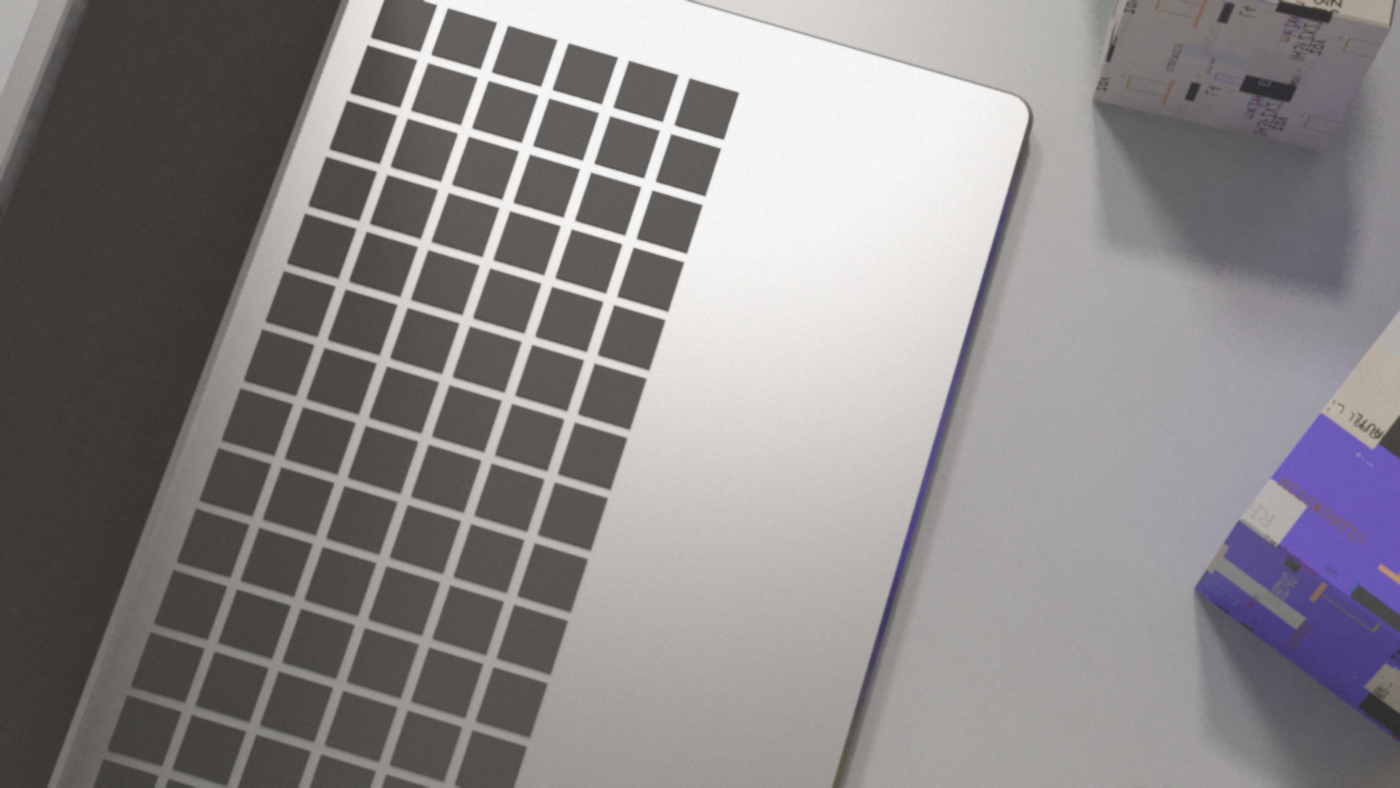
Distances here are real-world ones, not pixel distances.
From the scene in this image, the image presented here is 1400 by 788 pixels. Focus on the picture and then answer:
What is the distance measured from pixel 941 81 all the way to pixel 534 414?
0.161 meters

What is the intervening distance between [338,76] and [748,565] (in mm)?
194

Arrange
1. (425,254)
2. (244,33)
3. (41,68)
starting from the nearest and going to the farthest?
(41,68), (244,33), (425,254)

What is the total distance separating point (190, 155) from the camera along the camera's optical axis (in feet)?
2.942

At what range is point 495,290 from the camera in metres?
0.972

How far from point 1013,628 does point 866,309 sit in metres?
0.103

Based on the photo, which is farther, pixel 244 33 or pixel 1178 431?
pixel 1178 431

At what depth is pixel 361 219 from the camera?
3.210 feet

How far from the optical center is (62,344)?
839 millimetres

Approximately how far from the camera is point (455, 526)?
0.948m

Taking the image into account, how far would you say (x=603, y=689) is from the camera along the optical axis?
0.935 meters

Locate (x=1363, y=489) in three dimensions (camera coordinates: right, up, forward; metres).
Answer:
(0.179, -0.026, 0.899)

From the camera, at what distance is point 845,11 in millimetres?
1019

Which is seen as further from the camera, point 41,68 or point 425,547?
point 425,547

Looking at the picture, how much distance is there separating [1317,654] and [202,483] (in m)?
0.320

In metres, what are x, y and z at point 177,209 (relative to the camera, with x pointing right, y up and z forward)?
(-0.141, 0.050, 0.897)

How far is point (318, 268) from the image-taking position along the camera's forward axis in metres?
0.972
